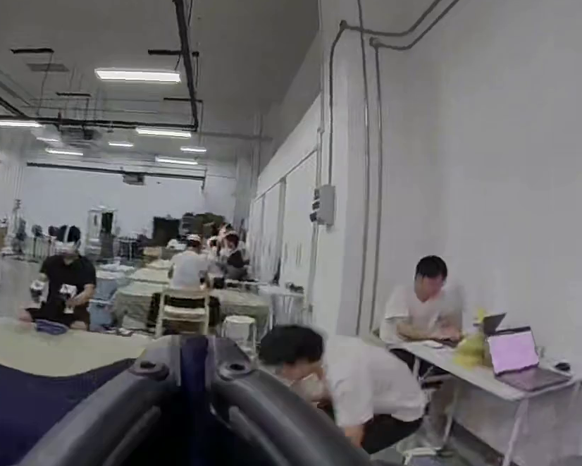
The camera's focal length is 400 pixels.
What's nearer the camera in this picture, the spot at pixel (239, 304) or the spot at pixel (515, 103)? the spot at pixel (515, 103)
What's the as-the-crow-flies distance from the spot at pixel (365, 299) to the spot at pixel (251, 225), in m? about 4.32 m
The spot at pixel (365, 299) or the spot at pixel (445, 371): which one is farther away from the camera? the spot at pixel (365, 299)
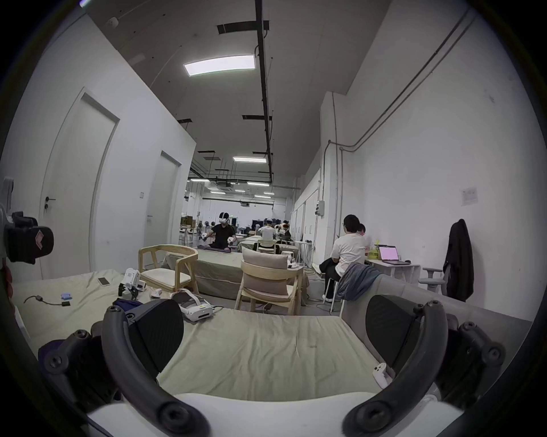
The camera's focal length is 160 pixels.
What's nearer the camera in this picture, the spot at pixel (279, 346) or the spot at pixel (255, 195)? the spot at pixel (279, 346)
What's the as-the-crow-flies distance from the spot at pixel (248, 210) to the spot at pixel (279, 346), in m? about 7.41 m
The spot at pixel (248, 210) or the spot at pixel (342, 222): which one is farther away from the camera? the spot at pixel (248, 210)
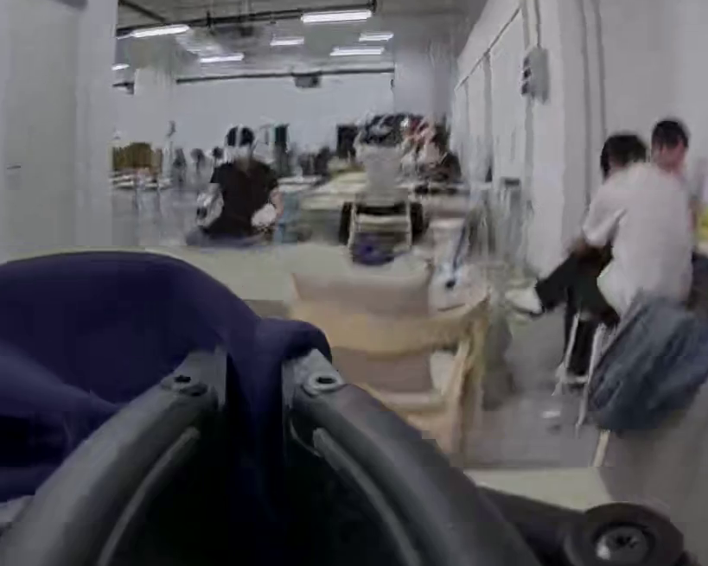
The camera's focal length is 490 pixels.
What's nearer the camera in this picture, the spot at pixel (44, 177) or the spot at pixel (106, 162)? the spot at pixel (44, 177)
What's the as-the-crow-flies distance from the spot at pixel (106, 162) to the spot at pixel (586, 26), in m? about 3.85 m
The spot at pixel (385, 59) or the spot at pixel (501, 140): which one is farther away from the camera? the spot at pixel (385, 59)
